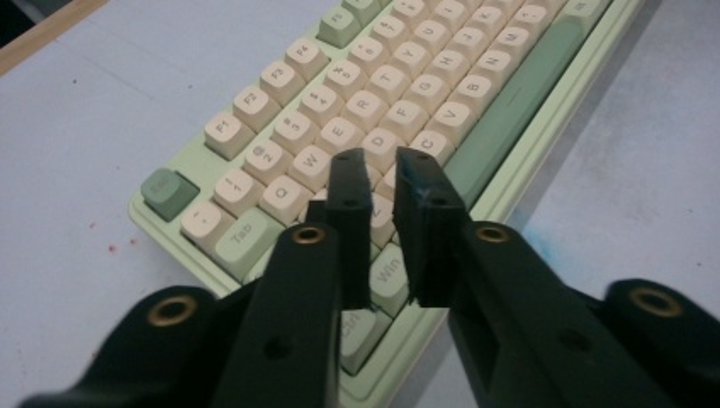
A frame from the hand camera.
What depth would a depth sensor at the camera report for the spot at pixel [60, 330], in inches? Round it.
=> The camera is 7 inches from the spot at pixel [60, 330].
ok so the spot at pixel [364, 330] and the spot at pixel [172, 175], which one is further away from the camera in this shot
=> That would be the spot at pixel [172, 175].
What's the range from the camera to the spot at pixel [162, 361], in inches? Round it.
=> About 2 inches.
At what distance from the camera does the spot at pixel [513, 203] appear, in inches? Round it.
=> Its depth is about 6 inches.
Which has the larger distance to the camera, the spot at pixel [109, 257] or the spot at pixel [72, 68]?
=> It would be the spot at pixel [72, 68].
